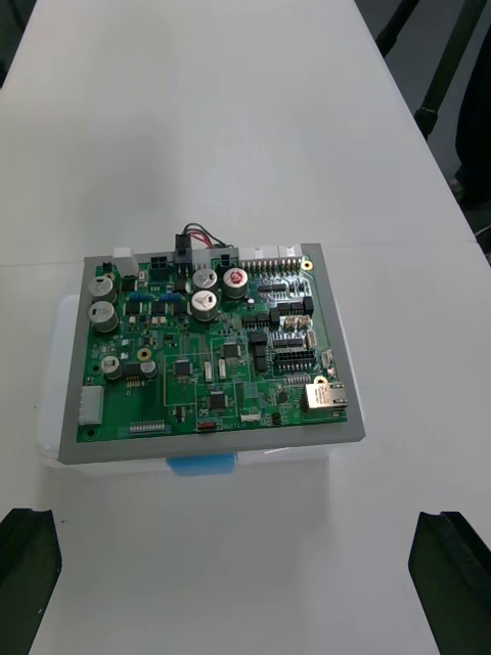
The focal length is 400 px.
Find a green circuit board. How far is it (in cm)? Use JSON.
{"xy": [263, 358], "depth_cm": 27.2}
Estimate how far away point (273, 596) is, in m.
0.33
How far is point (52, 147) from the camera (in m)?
0.62
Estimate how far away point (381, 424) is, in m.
0.40
